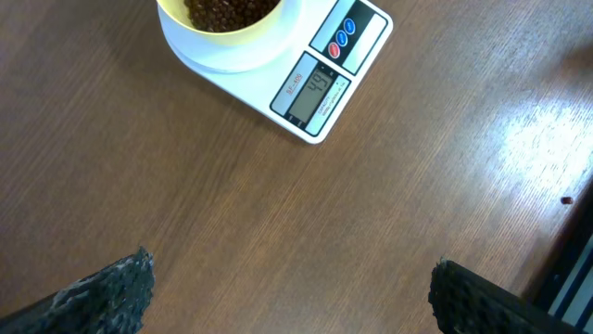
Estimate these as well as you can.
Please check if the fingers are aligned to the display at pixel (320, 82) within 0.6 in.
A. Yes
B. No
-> B.
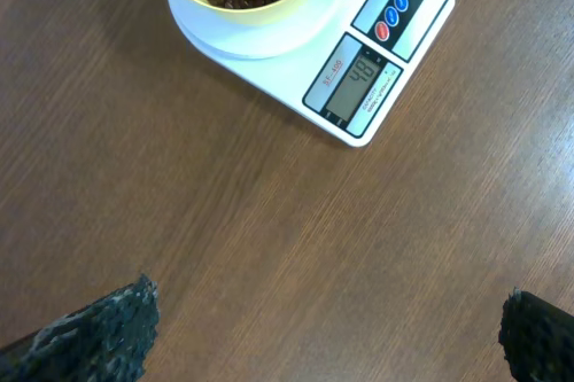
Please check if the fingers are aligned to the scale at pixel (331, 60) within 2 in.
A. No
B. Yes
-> B.
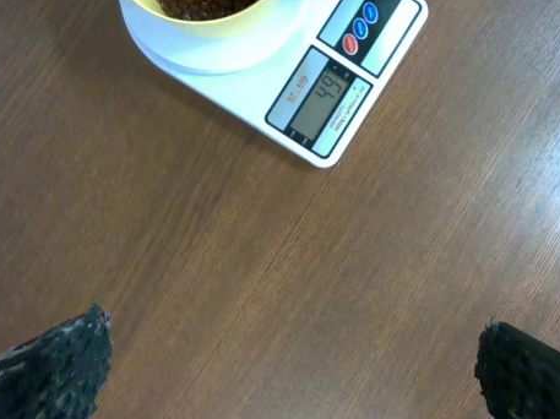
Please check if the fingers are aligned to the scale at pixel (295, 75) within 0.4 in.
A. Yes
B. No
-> B.
